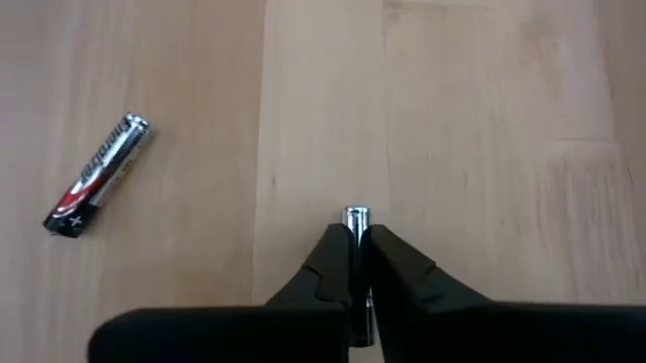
- If the image were flipped only top to bottom, which side of the loose battery near (96, 175) would the silvery battery near (356, 218) be on, right or left? Answer in JSON.
- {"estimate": "right"}
- If tape were laid horizontally from the left edge of the picture, which would it reach only using more tape, the silvery battery near (356, 218) or the loose battery near (96, 175)? Answer in JSON.
- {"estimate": "the silvery battery"}
